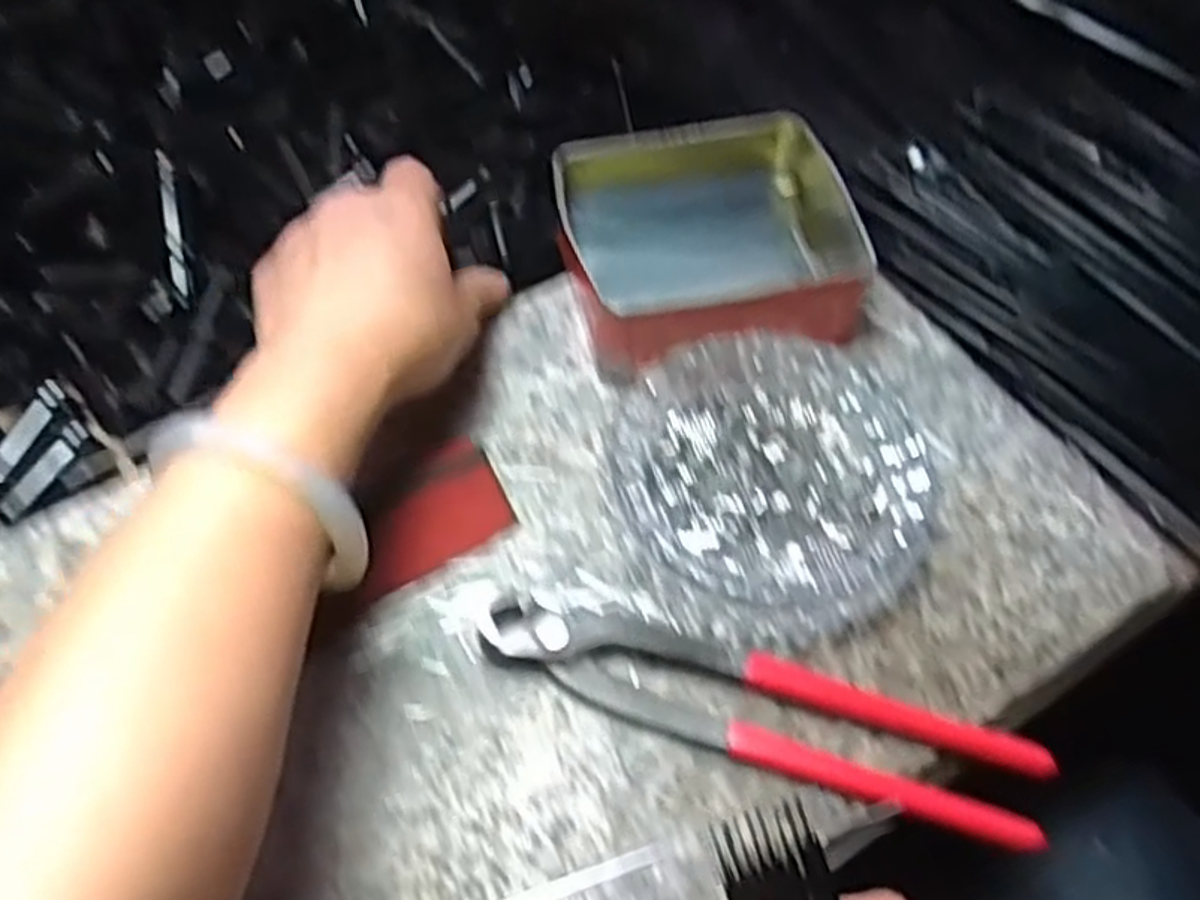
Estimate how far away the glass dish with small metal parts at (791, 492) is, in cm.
39.3
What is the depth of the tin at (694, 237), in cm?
44.0
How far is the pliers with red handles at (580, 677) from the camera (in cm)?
34.4
